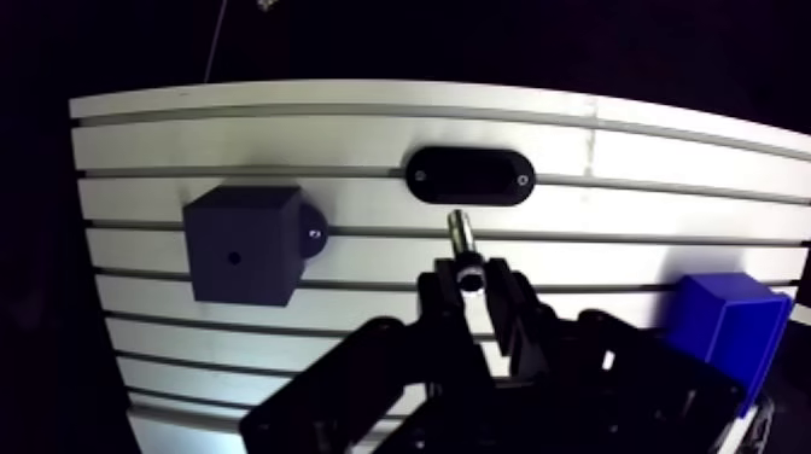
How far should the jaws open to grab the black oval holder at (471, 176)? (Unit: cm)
about 4.4 cm
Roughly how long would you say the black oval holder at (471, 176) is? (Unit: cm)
about 10.4 cm
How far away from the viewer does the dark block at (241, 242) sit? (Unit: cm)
about 31.4 cm
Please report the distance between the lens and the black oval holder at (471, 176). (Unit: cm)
about 35.2 cm
